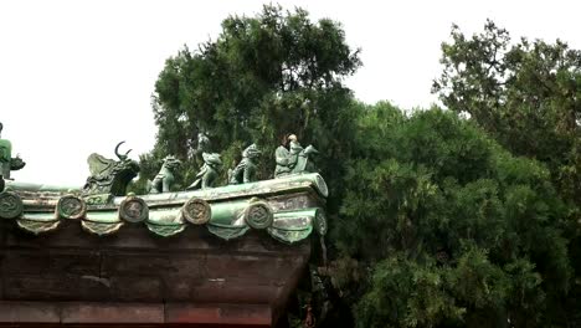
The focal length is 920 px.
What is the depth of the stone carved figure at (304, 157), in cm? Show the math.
Endpoints: (311, 144), (293, 173)
Actual size: about 28.0 cm
Size in pixels = sqrt((311 - 293)^2 + (173 - 144)^2) = 34 px
Depth = focal length * actual size / size in pixels = 920 * 28.0 / 34 = 757.6 cm
